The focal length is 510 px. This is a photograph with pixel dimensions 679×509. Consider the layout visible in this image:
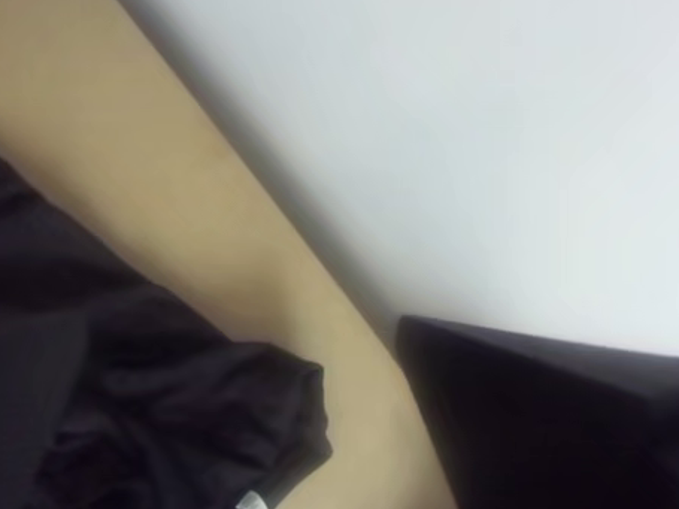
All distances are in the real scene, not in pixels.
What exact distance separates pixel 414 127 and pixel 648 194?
0.23m

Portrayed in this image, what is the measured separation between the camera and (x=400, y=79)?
454 mm

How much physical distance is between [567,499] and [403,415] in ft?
1.30

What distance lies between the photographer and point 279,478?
0.34 meters

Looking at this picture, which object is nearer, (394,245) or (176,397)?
(176,397)

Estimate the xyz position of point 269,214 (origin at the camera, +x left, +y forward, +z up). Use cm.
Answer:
(6.0, 44.0, 3.5)

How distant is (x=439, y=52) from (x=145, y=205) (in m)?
0.28

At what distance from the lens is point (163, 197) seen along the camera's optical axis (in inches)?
15.00

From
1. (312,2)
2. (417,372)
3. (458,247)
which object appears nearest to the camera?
(417,372)

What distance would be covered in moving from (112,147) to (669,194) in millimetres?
461

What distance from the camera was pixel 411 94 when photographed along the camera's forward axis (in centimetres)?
45.6

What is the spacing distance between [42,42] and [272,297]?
0.30 meters

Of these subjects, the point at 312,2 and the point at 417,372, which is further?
the point at 312,2

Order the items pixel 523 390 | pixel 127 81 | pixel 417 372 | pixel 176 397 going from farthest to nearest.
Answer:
1. pixel 127 81
2. pixel 176 397
3. pixel 417 372
4. pixel 523 390

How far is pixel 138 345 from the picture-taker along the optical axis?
303 millimetres

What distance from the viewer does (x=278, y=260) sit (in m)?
0.43

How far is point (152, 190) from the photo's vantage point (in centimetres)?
37.7

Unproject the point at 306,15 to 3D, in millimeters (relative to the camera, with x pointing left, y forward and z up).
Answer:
(27, 466, 234)

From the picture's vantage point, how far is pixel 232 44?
0.53 metres

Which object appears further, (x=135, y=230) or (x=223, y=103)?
(x=223, y=103)

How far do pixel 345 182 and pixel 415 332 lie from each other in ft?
1.50

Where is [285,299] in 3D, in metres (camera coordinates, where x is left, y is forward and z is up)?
(0.043, 0.414, -0.036)

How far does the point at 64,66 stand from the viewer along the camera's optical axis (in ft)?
1.20
